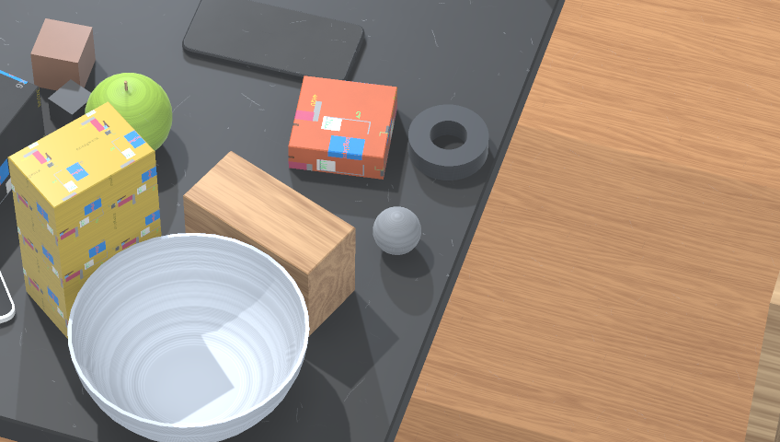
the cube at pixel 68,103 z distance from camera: 8 feet
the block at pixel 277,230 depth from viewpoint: 8 feet
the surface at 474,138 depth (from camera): 8 feet
